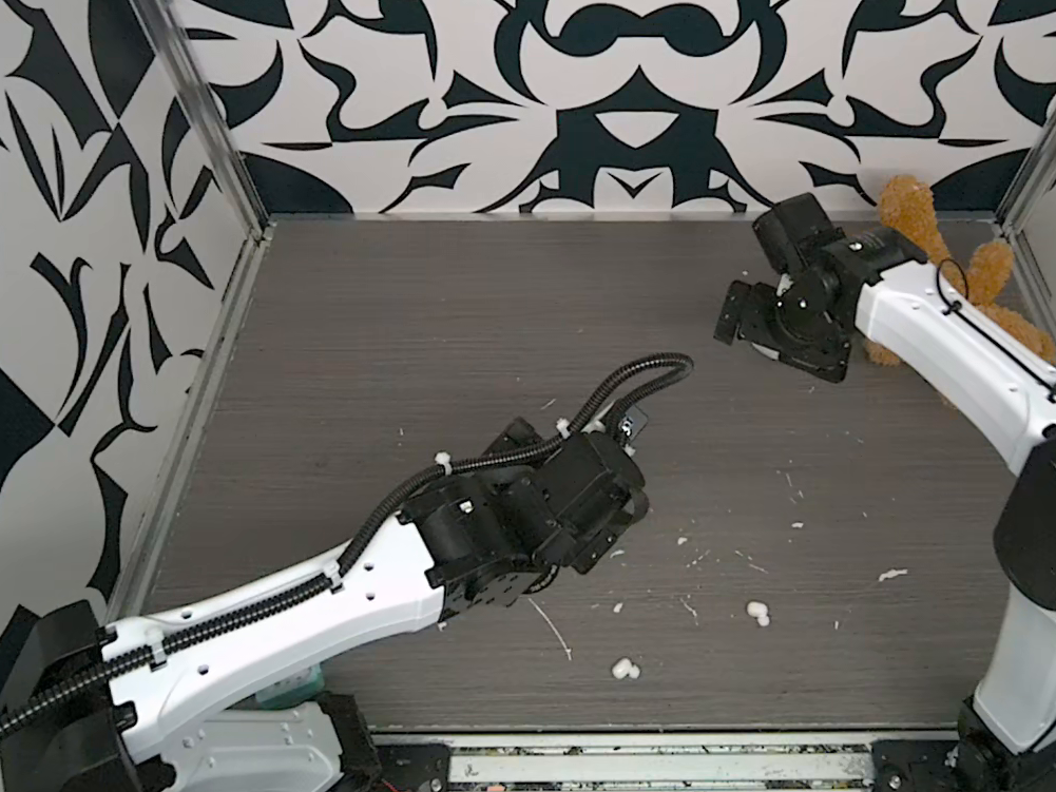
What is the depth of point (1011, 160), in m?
1.22
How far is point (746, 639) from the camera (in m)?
0.85
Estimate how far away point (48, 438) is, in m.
0.82
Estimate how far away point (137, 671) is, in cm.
41.7
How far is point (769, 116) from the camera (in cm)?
115.6
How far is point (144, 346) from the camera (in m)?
1.00
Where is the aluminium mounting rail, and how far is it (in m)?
(568, 781), 0.767 m
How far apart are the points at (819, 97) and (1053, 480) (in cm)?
76.6
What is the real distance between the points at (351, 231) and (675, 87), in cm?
55.3
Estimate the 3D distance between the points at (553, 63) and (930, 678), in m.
0.85
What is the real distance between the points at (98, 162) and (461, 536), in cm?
68.9
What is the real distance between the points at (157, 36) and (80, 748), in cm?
88.5
